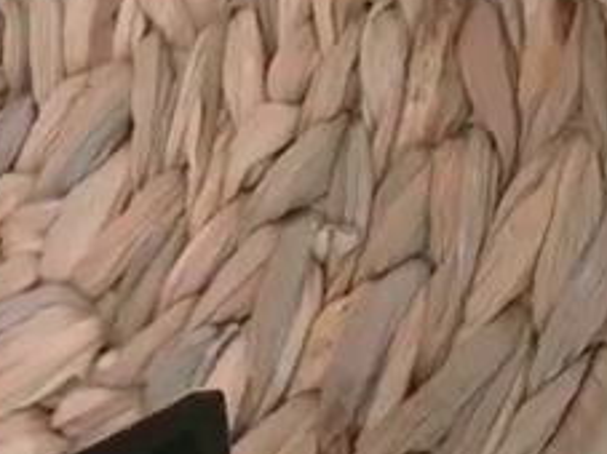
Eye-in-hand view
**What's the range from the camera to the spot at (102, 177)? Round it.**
Around 20 centimetres.

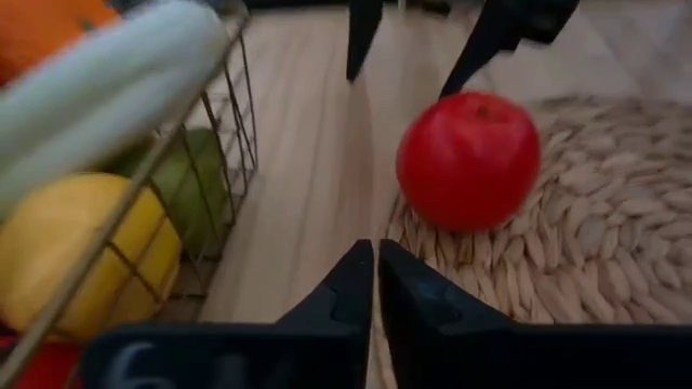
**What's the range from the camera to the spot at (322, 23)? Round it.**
Around 49 centimetres.

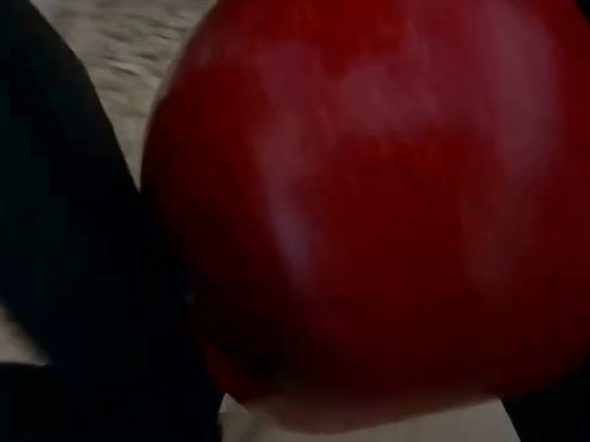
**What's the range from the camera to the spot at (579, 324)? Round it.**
Around 6 centimetres.

